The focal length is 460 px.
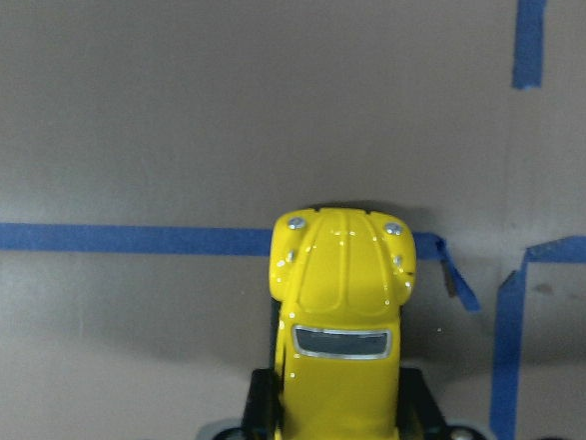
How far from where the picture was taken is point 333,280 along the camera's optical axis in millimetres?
141

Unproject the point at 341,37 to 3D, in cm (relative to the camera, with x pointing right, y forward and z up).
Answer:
(1.7, 16.4, 6.5)

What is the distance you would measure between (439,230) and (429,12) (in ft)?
0.254

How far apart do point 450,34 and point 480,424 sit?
14.7 centimetres

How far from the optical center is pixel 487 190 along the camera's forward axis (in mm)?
167

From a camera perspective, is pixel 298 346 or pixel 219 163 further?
pixel 219 163

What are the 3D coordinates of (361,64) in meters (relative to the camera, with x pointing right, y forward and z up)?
(0.025, 0.165, 0.055)

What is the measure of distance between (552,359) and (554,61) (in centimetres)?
11.0

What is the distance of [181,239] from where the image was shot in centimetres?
17.4

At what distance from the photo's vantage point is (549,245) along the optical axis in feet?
0.552

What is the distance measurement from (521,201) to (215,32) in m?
0.127

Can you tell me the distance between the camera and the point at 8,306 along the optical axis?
0.179 meters

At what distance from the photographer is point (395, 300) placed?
0.142 m

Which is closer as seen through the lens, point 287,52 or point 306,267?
point 306,267

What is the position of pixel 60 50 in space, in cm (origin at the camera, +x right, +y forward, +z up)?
(-8.4, 16.9, 6.1)

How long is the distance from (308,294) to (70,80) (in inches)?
4.57

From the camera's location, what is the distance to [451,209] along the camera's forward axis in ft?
0.553

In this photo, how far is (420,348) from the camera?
174 mm

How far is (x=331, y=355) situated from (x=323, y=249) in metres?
0.032

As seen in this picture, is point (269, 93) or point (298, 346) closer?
point (298, 346)

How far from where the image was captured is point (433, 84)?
6.47 inches
